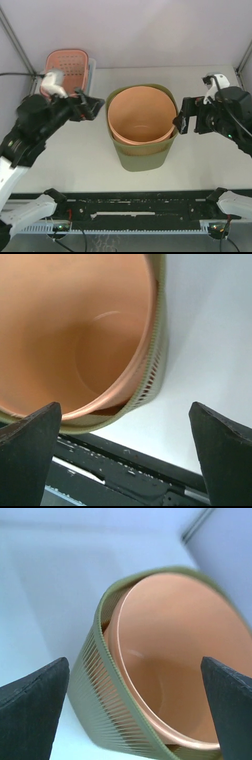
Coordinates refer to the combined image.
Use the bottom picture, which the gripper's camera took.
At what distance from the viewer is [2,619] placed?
0.502 m

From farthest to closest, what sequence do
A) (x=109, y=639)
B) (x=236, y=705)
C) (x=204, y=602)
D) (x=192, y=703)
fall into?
(x=192, y=703) → (x=204, y=602) → (x=109, y=639) → (x=236, y=705)

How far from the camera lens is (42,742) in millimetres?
109

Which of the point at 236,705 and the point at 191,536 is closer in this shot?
the point at 236,705

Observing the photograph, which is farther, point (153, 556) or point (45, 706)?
point (153, 556)

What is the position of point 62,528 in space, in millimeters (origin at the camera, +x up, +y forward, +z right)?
(316, 681, -189)

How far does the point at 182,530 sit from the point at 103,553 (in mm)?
422

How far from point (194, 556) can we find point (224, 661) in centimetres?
69.5

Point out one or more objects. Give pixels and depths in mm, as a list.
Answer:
- green wall (97, 687): 292 mm
- pot (176, 655): 475 mm

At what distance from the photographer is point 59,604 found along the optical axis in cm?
57.3

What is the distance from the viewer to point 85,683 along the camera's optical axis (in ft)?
1.110

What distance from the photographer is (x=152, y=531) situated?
0.858 meters

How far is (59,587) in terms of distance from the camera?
594 mm

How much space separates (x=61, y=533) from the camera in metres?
0.677

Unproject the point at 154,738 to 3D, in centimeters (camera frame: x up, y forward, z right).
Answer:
(-10.5, 22.5, 3.0)

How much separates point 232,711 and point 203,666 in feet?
0.155

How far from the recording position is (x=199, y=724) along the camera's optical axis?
37.4 cm

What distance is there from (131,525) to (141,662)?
1.702 ft
